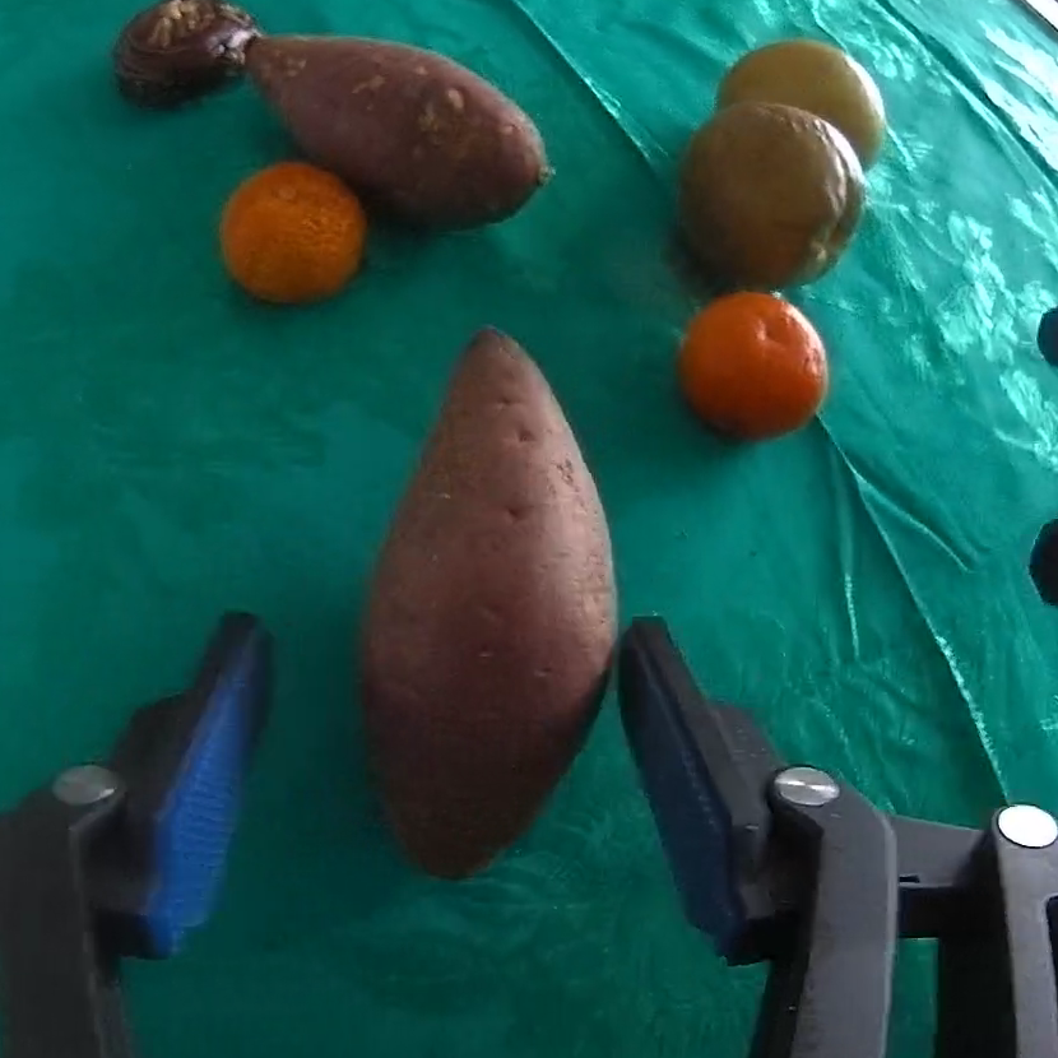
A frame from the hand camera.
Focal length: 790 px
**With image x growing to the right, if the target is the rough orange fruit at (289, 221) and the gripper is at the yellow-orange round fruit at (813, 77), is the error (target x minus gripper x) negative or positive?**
negative

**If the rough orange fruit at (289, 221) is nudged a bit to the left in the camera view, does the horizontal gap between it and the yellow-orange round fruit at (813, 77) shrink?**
no

